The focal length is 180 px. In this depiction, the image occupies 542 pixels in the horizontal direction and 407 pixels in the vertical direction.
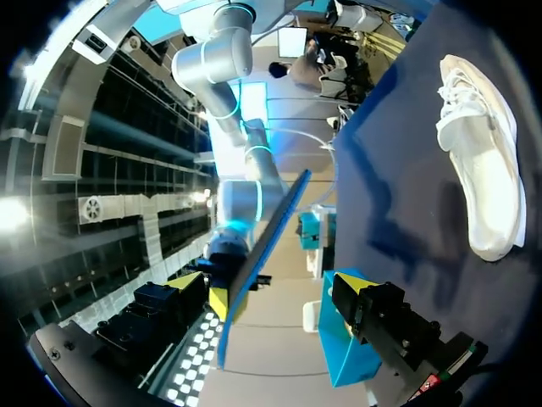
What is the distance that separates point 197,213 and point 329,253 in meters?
6.14

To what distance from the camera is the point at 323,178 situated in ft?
7.43

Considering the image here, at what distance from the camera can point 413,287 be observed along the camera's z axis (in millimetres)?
285

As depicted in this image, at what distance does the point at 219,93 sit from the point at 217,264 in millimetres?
388

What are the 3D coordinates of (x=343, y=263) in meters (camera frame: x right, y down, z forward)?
(0.372, 0.280, 0.818)

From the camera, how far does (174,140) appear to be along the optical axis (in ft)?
17.06

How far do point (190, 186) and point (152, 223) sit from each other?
240.4cm

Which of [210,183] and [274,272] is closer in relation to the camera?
[274,272]

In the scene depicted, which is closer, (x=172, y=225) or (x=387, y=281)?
(x=387, y=281)

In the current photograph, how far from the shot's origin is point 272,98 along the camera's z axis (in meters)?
1.78

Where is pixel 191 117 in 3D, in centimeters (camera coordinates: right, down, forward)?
(-300.9, -349.3, 585.0)

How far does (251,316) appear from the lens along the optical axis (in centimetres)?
219.8

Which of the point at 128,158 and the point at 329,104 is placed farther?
the point at 128,158

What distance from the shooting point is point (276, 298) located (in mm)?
2475

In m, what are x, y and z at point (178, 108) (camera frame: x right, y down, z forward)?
(-3.237, -3.501, 5.064)

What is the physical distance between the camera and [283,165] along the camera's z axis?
2179mm

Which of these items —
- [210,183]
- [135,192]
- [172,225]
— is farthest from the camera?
[210,183]

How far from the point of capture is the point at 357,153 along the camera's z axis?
636mm

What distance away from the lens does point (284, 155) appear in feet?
6.88

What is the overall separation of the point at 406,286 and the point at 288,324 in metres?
2.25

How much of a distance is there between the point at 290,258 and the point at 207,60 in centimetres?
261.4

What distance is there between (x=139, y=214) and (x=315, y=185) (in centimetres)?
437.4

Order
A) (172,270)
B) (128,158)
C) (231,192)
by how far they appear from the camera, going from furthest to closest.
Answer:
(172,270)
(128,158)
(231,192)
